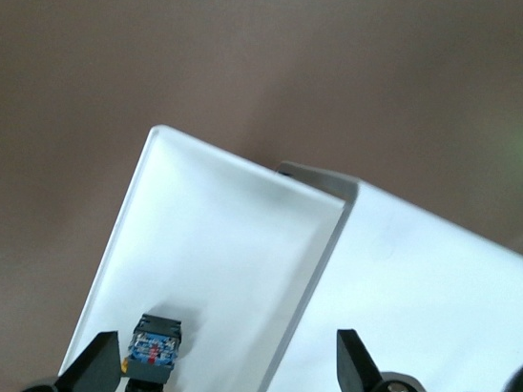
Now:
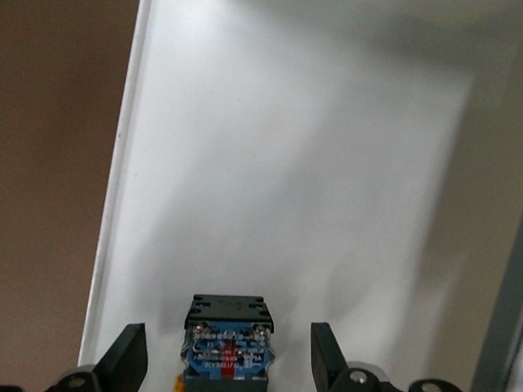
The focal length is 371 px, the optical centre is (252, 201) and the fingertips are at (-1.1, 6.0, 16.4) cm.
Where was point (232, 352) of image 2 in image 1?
[155, 350]
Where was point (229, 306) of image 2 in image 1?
[159, 325]
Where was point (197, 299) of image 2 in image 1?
[143, 316]
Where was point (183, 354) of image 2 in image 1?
[130, 347]
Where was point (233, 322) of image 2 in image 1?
[158, 335]
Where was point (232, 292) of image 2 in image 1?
[165, 316]
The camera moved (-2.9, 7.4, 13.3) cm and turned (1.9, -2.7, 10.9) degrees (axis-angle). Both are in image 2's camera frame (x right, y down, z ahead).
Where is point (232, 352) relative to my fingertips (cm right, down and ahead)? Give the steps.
Match in image 1: (155, 350)
Lens distortion: small
With the camera's turn undone = (155, 350) rotated by (-1.9, 2.7, -10.9) degrees = (203, 377)
Disparity in x = 203 - 232 = -29 px
Pixels from centre = 203 - 252 = -49 px
Depth = (focal length × move right - pixels from centre × move ahead) / disparity = (371 × (-2.9) - (-49) × 13.3) / (-29) = (-1075.9 - (-651.7)) / (-29) = -424.2 / (-29) = 14.6 cm
Right of the camera = (x - centre x) × depth / focal length = (232 - 252) × 14.6 / 371 = -0.8 cm
Down from the camera = (y - centre y) × depth / focal length = (352 - 201) × 14.6 / 371 = 5.9 cm
Offset = (right, down, depth) - fingertips = (-0.8, 5.9, 14.6) - (-1.1, 6.0, 16.4) = (0.3, -0.1, -1.8) cm
Is that point where the fingertips would close? yes
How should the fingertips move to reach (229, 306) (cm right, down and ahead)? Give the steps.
Match in image 1: (159, 325)
Lens distortion: small
With the camera's turn undone = (159, 325) rotated by (-1.9, 2.7, -10.9) degrees = (202, 351)
Disparity in y = 351 - 306 = 45 px
Pixels from centre = 351 - 201 = 150 px
Depth = (focal length × move down - pixels from centre × move ahead) / disparity = (371 × 7.4 - 150 × 13.3) / 45 = (2745.4 - 1995) / 45 = 750.4 / 45 = 16.7 cm
Right of the camera = (x - centre x) × depth / focal length = (229 - 252) × 16.7 / 371 = -1.0 cm
Down from the camera = (y - centre y) × depth / focal length = (306 - 201) × 16.7 / 371 = 4.7 cm
Offset = (right, down, depth) - fingertips = (-1.0, 4.7, 16.7) - (-1.1, 6.0, 16.4) = (0.1, -1.3, 0.3) cm
Is that point where the fingertips would close? maybe
